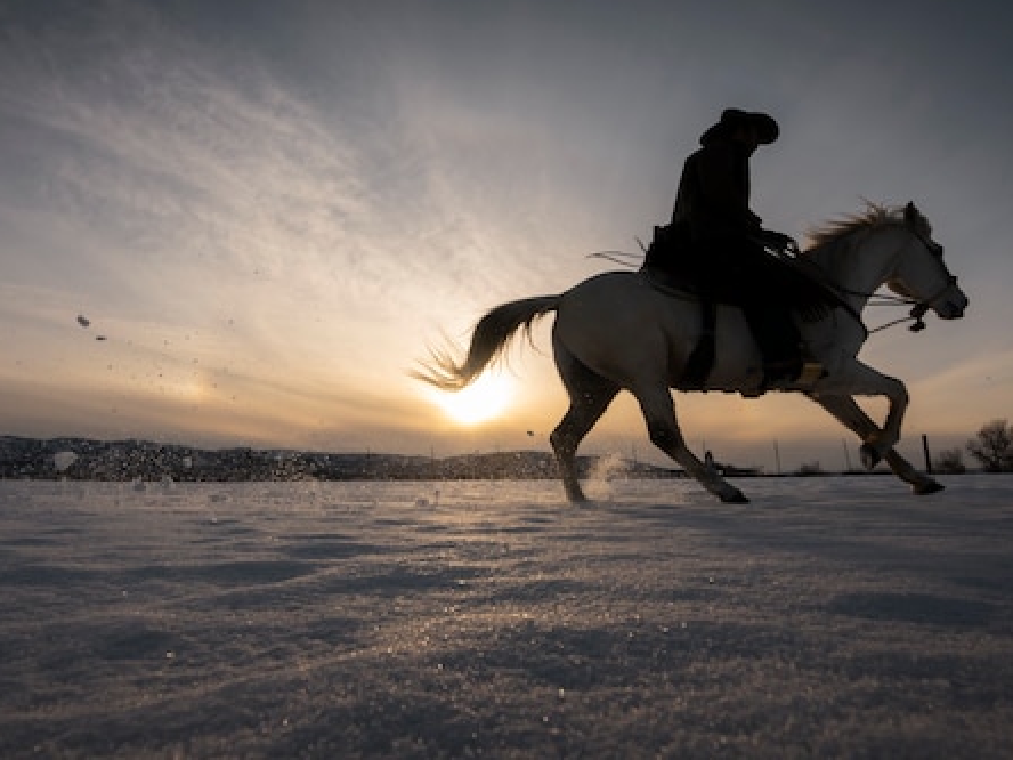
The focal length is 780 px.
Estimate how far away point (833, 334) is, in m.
4.244
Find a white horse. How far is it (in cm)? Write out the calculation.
Location: (671, 332)
Endpoints: (420, 377), (963, 309)
Span in the image = sqrt((963 - 420)^2 + (377 - 309)^2) = 547 px
Real span: about 295.7 cm
Depth = focal length * real span / span in the image = 780 * 295.7 / 547 = 421.7 cm
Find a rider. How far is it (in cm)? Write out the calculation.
Location: (738, 238)
Endpoints: (710, 128), (776, 382)
Span in the image = sqrt((776 - 710)^2 + (382 - 128)^2) = 262 px
Real span: about 137.3 cm
Depth = focal length * real span / span in the image = 780 * 137.3 / 262 = 408.8 cm
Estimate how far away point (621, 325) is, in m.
4.095
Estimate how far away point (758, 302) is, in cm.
408.4
